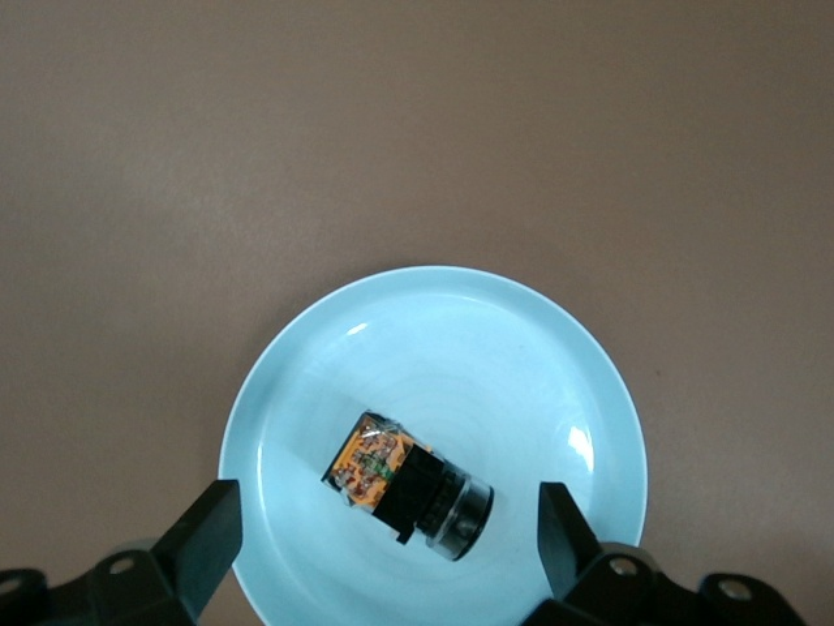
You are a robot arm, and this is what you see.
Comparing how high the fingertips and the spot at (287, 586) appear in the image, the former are higher.
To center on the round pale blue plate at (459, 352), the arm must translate right.
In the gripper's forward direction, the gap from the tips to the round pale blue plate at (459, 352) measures 78 mm.
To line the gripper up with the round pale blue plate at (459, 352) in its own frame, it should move 28 mm to the right and 39 mm up.
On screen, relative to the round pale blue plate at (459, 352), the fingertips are lower.
